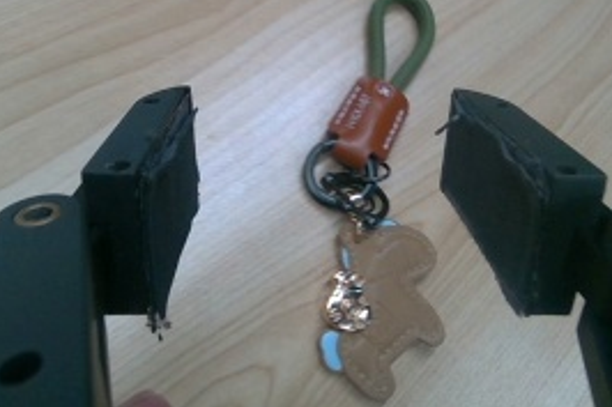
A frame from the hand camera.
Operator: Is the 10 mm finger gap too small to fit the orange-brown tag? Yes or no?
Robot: yes
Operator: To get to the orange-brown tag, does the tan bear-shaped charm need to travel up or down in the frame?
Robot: up
